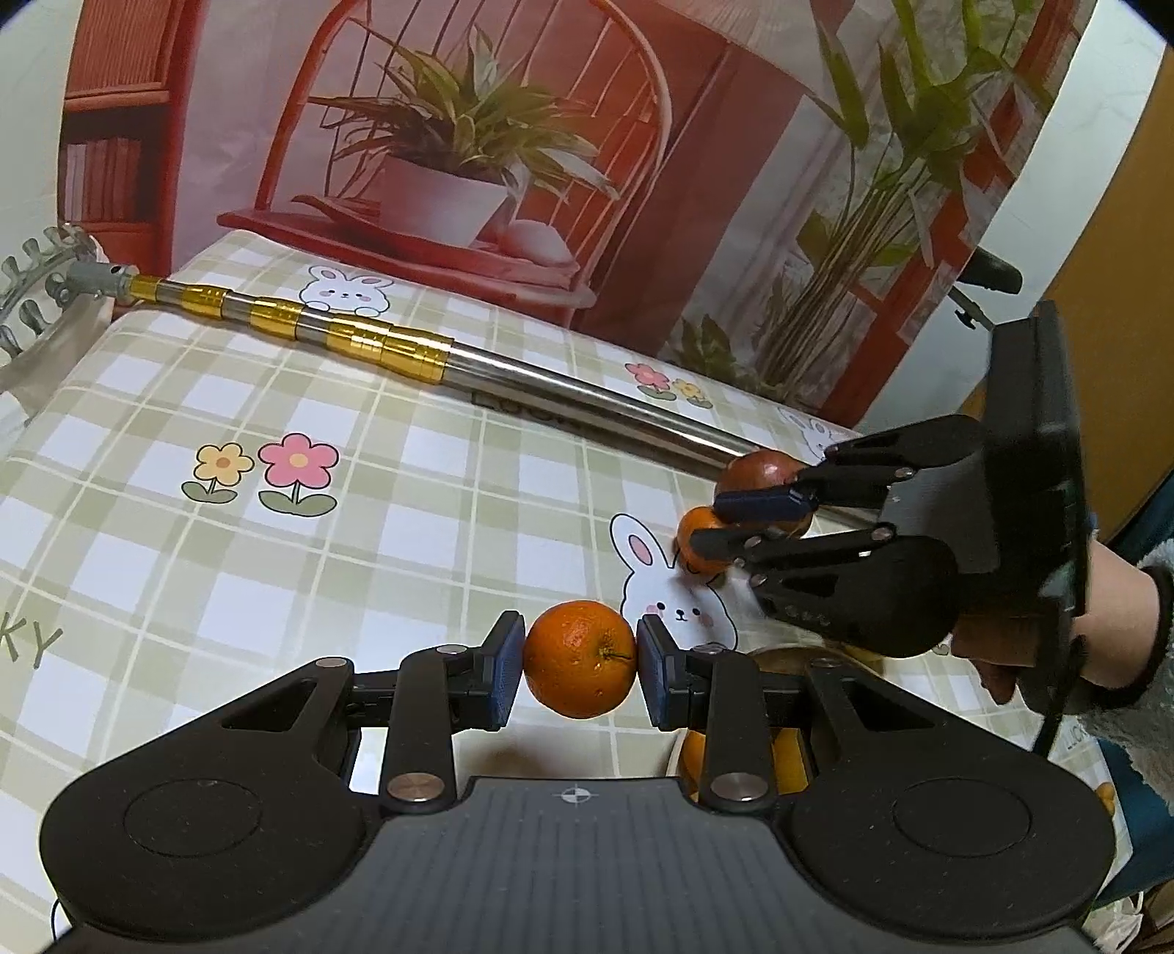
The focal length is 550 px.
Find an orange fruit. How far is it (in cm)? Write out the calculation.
Position in the image: (580, 647)
Endpoints: (580, 600), (580, 718)
Span in the image = 718 − 600 = 118 px
Real span ≈ 3.3 cm
Distance from the camera = focal length × real span ÷ span in the image = 550 × 3.3 ÷ 118 = 15.4 cm
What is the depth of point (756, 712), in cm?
8.1
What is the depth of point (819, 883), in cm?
4.0
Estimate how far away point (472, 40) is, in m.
0.391
